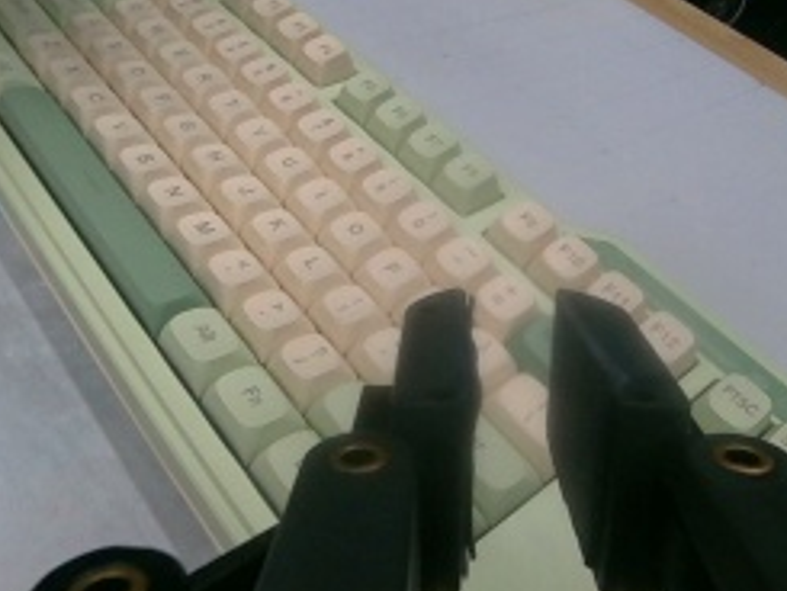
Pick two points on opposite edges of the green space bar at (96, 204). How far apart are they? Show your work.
True span ≈ 1.8 cm
Opposite edges: (70, 224), (119, 188)
Apparent span = √((119 − 70)² + (224 − 188)²) = 61 px
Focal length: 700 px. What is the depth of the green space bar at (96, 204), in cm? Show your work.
Depth = focal length × true span / apparent span = 700 × 1.8 / 61 = 20.7 cm
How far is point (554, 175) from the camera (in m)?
0.310
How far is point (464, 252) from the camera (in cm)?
21.0
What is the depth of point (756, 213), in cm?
31.9
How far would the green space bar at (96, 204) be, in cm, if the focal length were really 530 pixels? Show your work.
Depth = focal length × true span / apparent span = 530 × 1.8 / 61 = 15.6 cm
